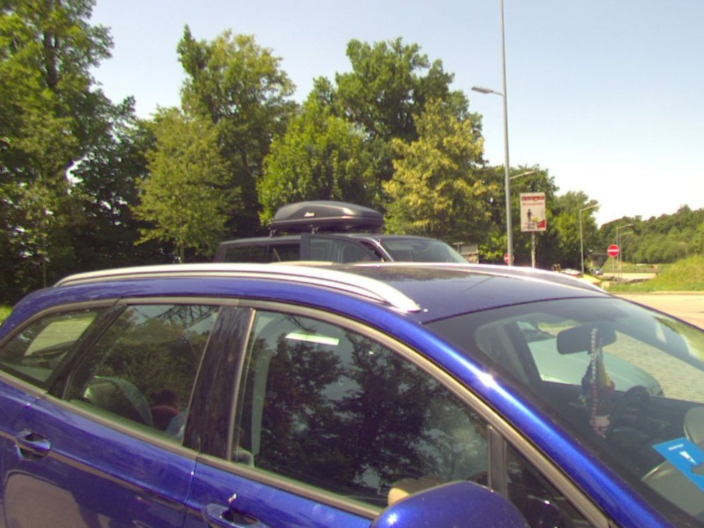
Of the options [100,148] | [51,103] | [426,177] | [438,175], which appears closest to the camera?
[426,177]

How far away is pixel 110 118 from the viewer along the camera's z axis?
144 ft

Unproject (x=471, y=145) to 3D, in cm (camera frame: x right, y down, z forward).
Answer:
(424, -401, 2466)

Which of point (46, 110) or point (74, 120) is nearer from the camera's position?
point (46, 110)

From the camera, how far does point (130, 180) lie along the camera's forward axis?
39441mm

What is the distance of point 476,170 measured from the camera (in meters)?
24.4

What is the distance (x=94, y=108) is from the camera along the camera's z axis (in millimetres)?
37752

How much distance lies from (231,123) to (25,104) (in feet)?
55.0

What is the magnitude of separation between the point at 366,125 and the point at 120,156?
36403 mm

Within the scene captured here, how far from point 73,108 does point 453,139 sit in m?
21.8

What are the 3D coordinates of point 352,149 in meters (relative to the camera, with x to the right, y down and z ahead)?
(0.10, -5.72, 36.53)

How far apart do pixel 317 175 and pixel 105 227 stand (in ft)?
38.9

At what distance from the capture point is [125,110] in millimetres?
43432

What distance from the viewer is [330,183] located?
34.9 meters

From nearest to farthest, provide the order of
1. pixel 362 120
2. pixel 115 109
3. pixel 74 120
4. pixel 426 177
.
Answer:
pixel 426 177, pixel 74 120, pixel 115 109, pixel 362 120

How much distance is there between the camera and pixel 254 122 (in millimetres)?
51697

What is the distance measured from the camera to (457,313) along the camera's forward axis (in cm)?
250

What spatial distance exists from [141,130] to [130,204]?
1216 centimetres

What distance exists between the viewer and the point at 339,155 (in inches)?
1407

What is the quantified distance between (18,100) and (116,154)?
9.05 m

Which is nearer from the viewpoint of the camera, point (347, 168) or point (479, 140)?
point (479, 140)

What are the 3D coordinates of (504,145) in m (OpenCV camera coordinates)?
(5.86, -4.39, 26.81)

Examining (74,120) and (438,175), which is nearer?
(438,175)
